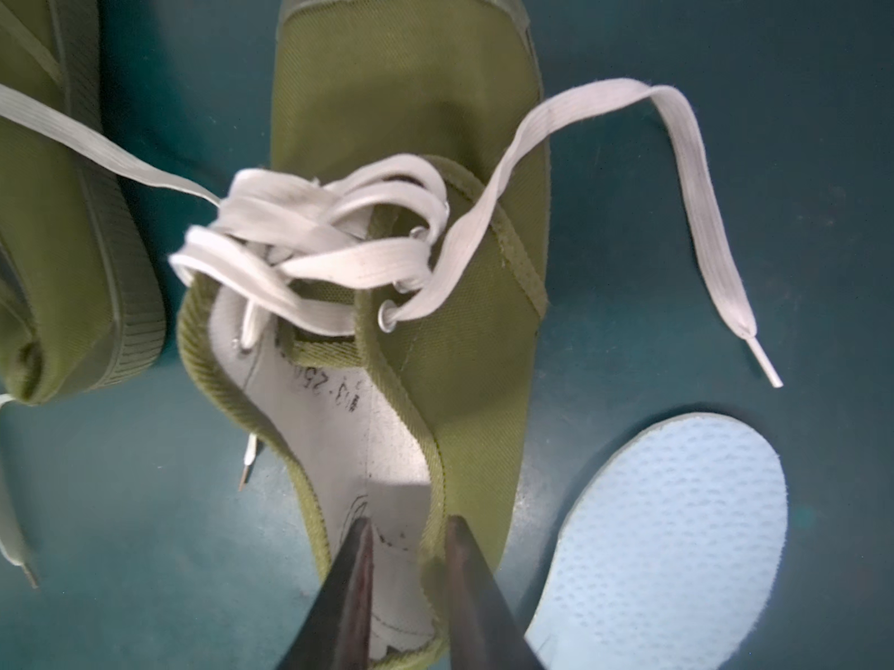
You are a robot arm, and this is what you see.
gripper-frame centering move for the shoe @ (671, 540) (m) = right by 0.12 / down by 0.07
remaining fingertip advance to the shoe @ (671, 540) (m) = 0.05
